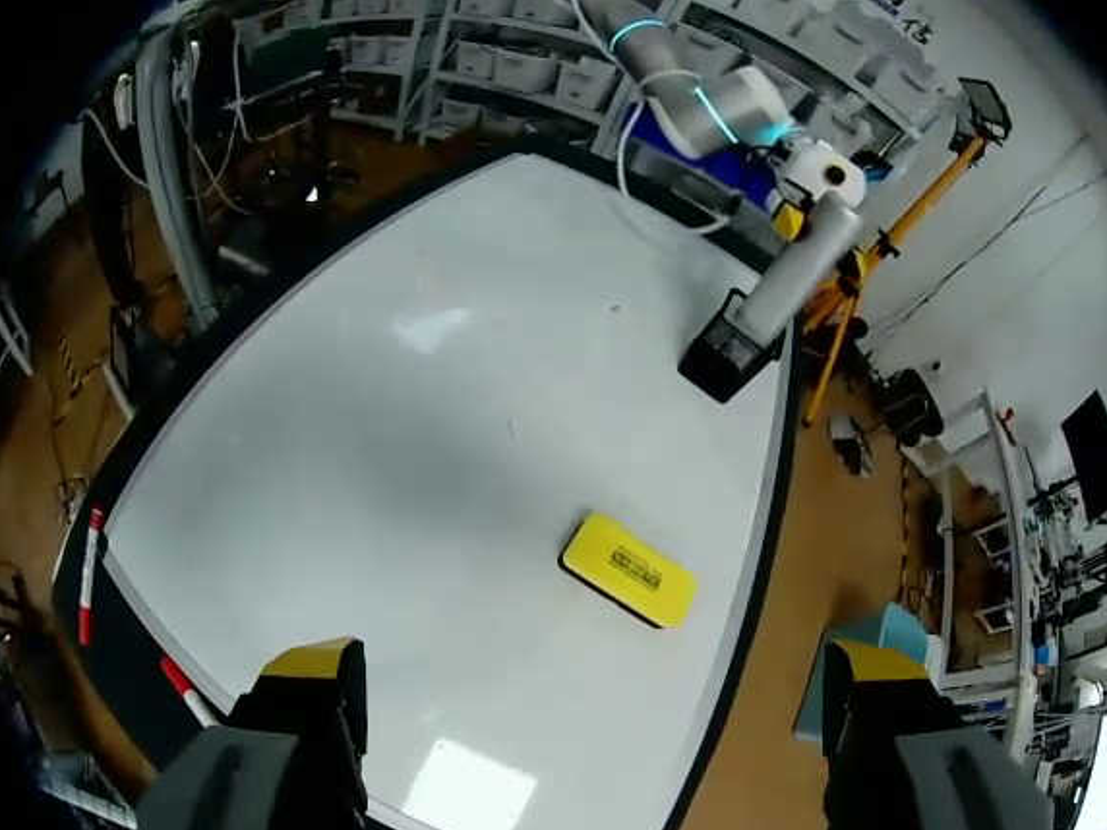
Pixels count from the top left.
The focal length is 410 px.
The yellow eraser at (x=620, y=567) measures 5.2 centimetres across.
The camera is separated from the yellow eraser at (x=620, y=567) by 31.5 centimetres.
